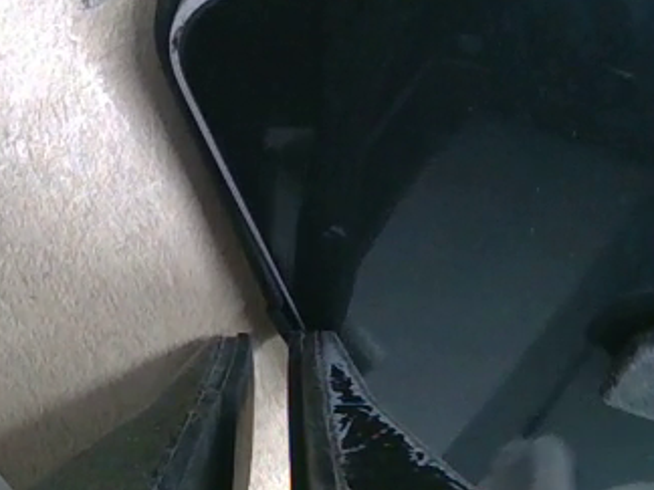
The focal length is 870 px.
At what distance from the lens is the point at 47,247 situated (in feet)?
0.404

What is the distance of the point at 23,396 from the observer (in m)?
0.128

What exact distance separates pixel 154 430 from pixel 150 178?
4.5 centimetres

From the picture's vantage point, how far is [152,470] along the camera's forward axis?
0.284 feet

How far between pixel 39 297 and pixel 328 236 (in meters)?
0.043

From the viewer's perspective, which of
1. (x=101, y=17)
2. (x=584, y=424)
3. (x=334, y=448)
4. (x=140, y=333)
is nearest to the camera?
(x=334, y=448)

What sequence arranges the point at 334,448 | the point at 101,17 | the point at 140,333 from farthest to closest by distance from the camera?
1. the point at 140,333
2. the point at 101,17
3. the point at 334,448

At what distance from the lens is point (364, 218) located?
0.427ft

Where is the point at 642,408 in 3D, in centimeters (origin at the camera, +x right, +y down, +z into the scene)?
(5.4, 2.8, 15.0)

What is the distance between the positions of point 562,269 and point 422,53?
0.046 metres

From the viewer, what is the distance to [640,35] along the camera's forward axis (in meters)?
0.112

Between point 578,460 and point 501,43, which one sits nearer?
point 501,43

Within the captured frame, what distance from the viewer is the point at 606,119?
12.1 cm

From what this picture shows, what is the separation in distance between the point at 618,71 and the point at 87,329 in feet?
0.280

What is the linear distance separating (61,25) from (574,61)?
2.69 inches

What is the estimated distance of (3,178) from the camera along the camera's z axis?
11.5 cm

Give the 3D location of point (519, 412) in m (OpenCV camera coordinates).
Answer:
(0.035, 0.030, 0.159)

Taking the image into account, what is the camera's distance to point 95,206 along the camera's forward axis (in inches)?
4.97

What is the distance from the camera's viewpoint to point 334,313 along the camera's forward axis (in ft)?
0.465

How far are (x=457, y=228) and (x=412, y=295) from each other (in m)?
0.015

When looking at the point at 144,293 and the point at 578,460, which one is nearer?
the point at 144,293

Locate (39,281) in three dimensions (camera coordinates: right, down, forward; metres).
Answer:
(-0.041, 0.005, 0.124)

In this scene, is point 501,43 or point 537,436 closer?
point 501,43
